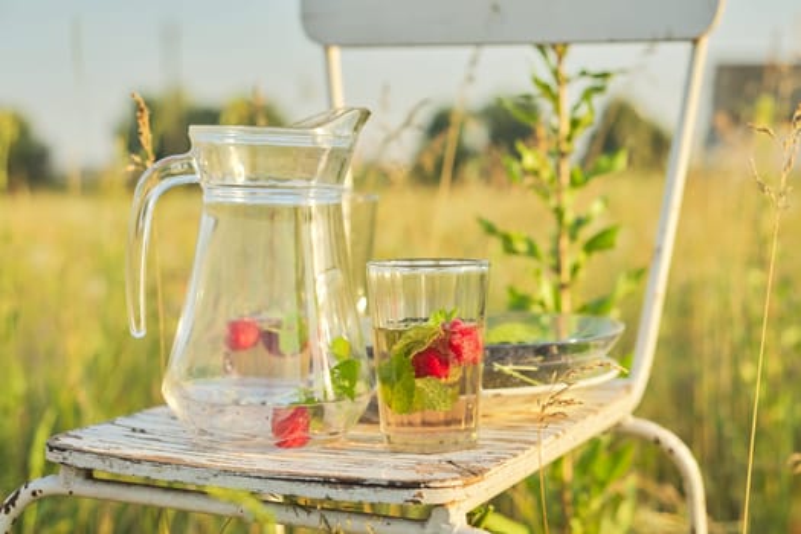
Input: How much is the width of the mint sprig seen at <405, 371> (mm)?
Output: Close to 45 mm.
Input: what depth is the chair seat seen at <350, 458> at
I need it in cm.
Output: The camera is 118.4 cm from the chair seat seen at <350, 458>.
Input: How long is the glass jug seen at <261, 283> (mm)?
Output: It comes to about 208 mm.
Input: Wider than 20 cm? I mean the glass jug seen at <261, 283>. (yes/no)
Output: no
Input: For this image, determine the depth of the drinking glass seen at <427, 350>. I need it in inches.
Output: The drinking glass seen at <427, 350> sits about 46.1 in away.
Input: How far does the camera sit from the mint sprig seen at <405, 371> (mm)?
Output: Depth: 1171 mm.
